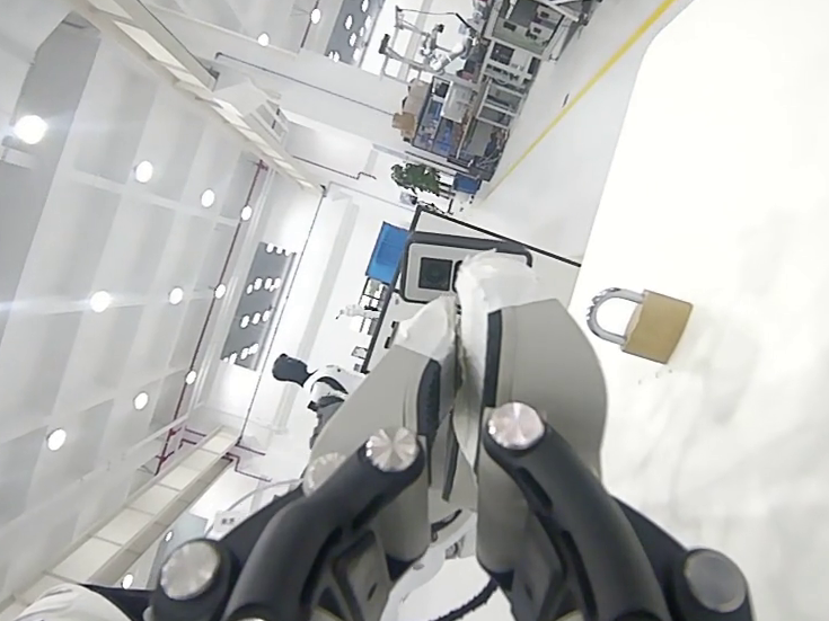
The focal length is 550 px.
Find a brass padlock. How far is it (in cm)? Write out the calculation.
Pixel: (659, 321)
Edge pixels: (627, 352), (645, 292)
Size in the image = √((645 - 627)² + (352 - 292)²) = 63 px
True size ≈ 4.1 cm
Distance from the camera = focal length · true size / size in the image = 550 · 4.1 / 63 = 35.8 cm
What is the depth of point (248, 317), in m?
6.238
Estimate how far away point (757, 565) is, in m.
0.237
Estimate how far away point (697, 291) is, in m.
0.355
